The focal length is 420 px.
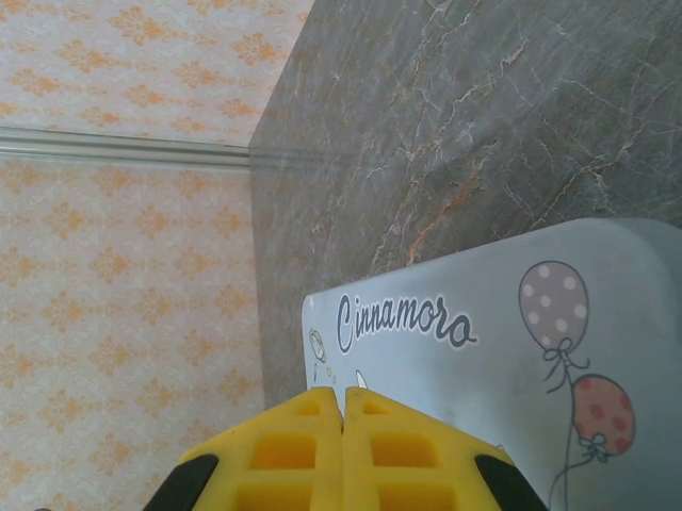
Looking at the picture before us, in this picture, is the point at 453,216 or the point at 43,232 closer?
the point at 453,216

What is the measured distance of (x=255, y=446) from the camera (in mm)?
68

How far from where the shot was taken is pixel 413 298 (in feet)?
0.397

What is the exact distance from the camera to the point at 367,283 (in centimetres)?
14.7

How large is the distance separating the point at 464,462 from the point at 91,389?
2.317 feet

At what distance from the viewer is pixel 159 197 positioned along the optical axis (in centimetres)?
70.8

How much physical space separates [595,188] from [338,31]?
0.279m

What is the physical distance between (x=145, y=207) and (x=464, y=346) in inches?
27.81

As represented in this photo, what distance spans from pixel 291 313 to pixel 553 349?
1.420 ft

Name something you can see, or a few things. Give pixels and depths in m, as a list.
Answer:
- walls [118, 265]: 0.665 m

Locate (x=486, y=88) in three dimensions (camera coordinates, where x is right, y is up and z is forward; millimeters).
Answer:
(67, 77, 196)

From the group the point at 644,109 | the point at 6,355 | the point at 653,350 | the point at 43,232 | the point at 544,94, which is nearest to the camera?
the point at 653,350

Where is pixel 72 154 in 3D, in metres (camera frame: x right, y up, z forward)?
(-0.432, 0.154, 0.654)

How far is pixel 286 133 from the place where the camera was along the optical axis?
0.500 meters

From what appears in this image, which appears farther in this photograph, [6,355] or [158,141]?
[158,141]

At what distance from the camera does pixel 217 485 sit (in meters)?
0.057

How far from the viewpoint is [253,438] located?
2.73 inches

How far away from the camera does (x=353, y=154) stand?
0.330m
